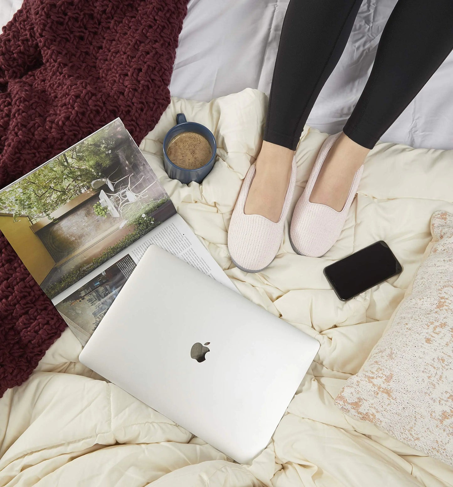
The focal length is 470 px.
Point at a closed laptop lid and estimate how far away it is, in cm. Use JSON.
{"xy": [200, 354], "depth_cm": 79.4}
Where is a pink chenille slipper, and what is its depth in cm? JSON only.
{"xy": [318, 215], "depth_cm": 90.2}
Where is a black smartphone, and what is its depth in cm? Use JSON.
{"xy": [362, 270], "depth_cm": 89.5}
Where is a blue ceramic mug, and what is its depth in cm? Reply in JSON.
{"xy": [181, 171], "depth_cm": 89.1}
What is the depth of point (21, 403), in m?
0.81
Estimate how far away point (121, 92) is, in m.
0.91
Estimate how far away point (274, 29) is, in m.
0.99
